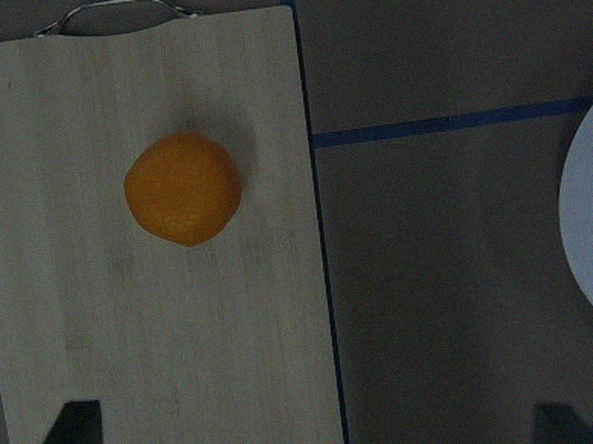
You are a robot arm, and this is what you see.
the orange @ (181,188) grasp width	7.3 cm
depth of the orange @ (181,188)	42.9 cm
